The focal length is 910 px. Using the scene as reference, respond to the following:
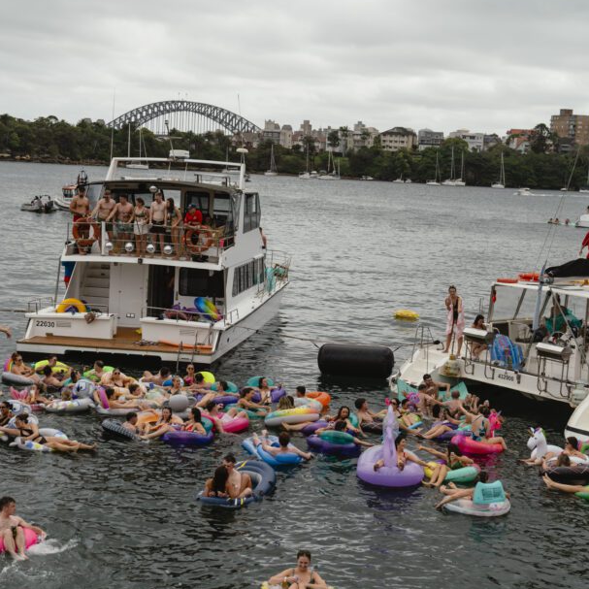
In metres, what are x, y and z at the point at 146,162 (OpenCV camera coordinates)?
(-5.56, -4.94, 34.29)

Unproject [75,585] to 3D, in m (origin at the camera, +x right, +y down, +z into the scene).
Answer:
(-3.73, 4.96, 15.54)

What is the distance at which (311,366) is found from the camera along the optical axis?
3285 centimetres

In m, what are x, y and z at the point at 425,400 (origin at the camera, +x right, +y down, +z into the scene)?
(3.74, 3.02, 26.03)

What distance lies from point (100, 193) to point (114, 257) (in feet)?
10.3

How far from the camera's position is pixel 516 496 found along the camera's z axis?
20529 millimetres

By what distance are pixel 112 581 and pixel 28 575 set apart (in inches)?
55.7

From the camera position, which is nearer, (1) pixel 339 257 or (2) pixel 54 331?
(2) pixel 54 331

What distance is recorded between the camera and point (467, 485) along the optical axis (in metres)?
21.0

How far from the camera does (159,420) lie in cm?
2370

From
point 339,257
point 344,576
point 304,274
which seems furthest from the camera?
point 339,257

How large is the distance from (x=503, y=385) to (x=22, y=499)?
1403 centimetres

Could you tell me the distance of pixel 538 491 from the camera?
68.5 ft

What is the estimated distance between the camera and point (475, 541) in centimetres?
1807

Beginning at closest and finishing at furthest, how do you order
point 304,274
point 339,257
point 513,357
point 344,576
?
point 344,576, point 513,357, point 304,274, point 339,257

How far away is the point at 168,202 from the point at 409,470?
1356 centimetres

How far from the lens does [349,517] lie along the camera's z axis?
62.2ft

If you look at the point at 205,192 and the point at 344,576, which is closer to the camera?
the point at 344,576

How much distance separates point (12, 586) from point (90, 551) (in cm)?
180

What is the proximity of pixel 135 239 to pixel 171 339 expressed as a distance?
11.8ft

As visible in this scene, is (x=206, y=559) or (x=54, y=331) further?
(x=54, y=331)

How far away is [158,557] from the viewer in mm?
16758

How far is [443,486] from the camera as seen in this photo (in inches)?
798
